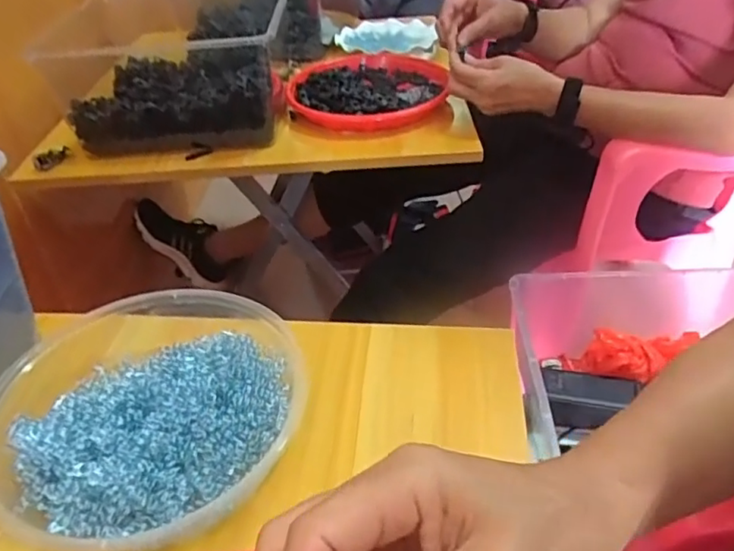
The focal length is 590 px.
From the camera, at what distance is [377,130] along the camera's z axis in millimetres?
777

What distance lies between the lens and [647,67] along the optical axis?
798 mm

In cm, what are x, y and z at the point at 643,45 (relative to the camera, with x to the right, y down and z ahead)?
(37.7, -31.3, 80.2)

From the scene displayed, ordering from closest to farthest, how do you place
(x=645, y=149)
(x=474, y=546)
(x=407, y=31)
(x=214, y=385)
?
(x=474, y=546) < (x=214, y=385) < (x=645, y=149) < (x=407, y=31)

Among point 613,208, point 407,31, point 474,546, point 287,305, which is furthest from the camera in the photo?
point 287,305

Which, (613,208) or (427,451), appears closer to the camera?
(427,451)

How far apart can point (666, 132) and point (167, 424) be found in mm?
633

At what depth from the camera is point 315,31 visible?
3.357 feet

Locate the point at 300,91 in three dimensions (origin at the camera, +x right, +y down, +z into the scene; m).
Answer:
(-0.095, -0.265, 0.856)

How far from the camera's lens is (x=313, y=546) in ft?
0.601

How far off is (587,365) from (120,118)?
2.198ft

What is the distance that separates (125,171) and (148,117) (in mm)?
75

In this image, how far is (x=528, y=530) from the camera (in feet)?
0.652

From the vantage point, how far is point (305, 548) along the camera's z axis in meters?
0.183

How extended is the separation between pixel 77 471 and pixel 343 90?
630 mm

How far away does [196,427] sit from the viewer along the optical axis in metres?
0.349

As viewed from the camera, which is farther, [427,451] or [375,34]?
[375,34]

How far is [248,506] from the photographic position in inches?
13.25

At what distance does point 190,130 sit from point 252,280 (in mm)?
551

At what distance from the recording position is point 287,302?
1329 mm

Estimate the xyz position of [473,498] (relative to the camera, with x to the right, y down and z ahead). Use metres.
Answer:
(0.036, 0.075, 0.200)

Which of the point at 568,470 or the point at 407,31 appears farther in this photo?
the point at 407,31

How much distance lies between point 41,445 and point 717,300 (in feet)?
2.585
